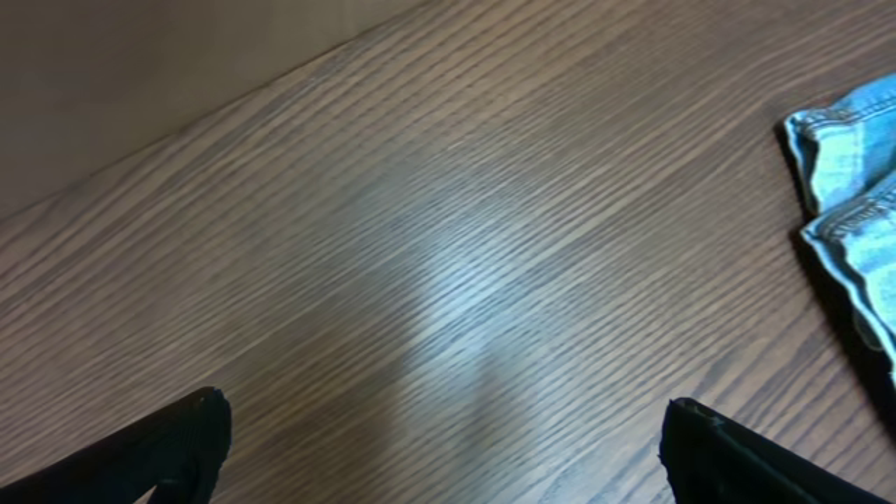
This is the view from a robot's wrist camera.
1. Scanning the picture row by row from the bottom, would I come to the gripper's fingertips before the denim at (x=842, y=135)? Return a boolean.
True
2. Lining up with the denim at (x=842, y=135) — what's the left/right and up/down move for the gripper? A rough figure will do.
9 in to the right and 1 in up
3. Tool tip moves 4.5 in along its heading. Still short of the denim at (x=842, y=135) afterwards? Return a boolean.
True
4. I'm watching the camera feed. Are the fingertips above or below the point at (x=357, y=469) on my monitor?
Above
